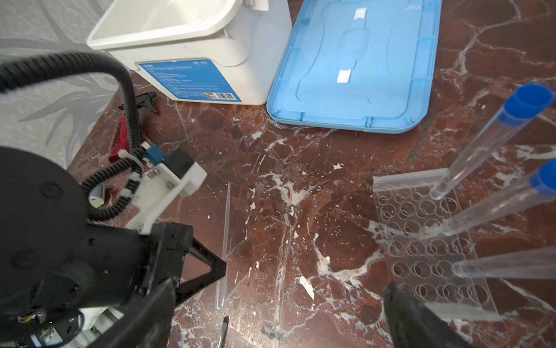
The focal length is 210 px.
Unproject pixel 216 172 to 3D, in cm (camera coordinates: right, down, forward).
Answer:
(-11.4, -0.2, 38.4)

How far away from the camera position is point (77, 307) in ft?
0.470

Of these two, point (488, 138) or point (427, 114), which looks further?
point (427, 114)

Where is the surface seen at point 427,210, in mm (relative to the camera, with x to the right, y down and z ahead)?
(178, 41, 250)

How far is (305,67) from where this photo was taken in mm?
393

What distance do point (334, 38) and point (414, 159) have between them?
26.3cm

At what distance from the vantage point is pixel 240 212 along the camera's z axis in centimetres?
33.8

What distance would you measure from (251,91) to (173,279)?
290 millimetres

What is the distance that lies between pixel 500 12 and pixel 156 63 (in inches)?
21.43

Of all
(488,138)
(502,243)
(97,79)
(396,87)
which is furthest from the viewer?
(97,79)

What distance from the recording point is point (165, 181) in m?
0.217

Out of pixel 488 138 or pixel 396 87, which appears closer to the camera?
pixel 488 138

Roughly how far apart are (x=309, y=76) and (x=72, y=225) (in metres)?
0.376

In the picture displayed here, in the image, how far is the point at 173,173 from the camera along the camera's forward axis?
0.216 meters

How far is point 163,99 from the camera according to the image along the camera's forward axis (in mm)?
528

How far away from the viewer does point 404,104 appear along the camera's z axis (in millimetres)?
304

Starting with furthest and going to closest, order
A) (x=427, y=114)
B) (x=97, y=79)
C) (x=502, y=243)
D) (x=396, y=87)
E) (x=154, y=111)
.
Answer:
(x=97, y=79)
(x=154, y=111)
(x=396, y=87)
(x=427, y=114)
(x=502, y=243)

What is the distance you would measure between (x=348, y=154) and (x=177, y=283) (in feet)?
0.847

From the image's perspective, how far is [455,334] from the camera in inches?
2.51

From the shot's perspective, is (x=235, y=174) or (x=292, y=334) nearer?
(x=292, y=334)

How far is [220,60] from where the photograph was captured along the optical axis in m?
0.297

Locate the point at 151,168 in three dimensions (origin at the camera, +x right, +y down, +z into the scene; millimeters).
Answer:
(-129, -5, 211)

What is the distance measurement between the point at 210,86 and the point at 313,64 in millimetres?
194
